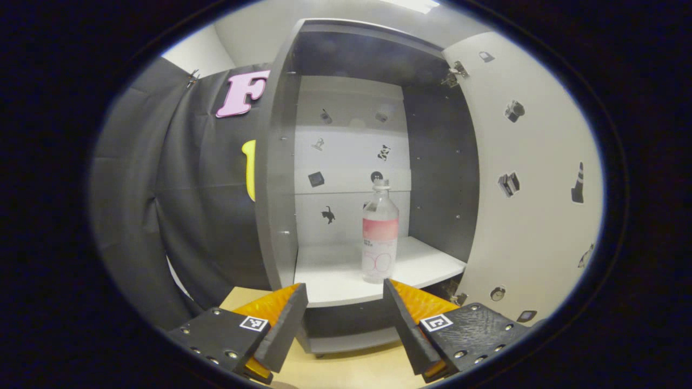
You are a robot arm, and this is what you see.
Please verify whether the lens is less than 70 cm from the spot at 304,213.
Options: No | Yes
Yes
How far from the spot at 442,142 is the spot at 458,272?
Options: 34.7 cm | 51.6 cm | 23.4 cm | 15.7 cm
34.7 cm
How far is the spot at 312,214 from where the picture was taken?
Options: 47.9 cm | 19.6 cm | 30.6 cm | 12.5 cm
47.9 cm
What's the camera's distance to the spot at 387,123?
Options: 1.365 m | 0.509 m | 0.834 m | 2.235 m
0.509 m
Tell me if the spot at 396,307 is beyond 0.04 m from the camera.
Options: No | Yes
Yes
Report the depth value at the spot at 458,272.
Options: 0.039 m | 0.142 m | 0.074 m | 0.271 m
0.271 m
